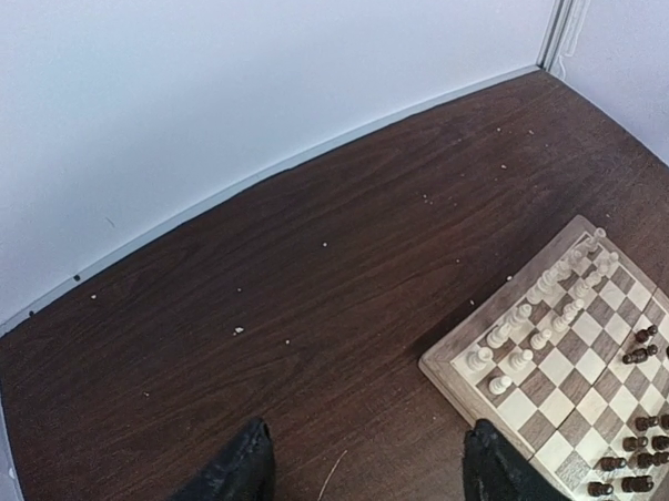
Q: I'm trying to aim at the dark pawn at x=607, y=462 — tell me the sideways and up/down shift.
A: 229 millimetres right and 210 millimetres down, roughly.
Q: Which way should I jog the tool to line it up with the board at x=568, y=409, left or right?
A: It's right for the board at x=568, y=409.
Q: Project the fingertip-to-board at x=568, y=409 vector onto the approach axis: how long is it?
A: 148 millimetres in the pointing direction.
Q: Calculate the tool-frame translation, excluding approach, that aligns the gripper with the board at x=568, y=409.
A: You'd move 193 millimetres right and 181 millimetres down.
